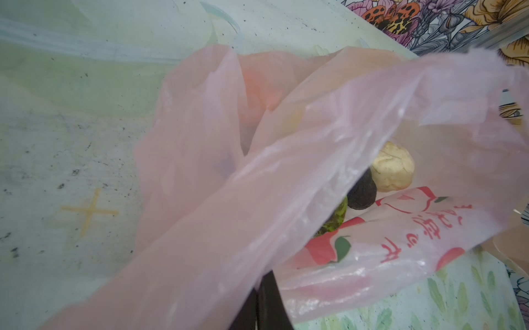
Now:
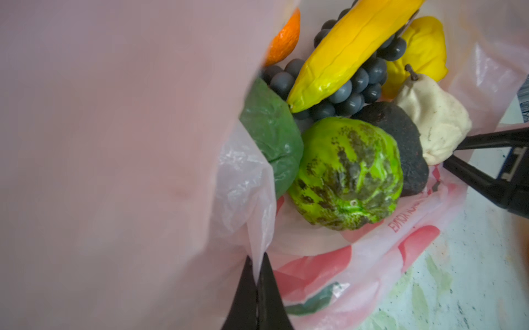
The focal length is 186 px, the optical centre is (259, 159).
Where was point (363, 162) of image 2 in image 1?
moved
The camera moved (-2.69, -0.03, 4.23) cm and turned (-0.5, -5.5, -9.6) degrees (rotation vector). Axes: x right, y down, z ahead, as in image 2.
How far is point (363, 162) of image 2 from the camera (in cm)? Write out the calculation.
Match in image 1: it moved, so can't triangulate
Estimated depth ≈ 10.3 cm
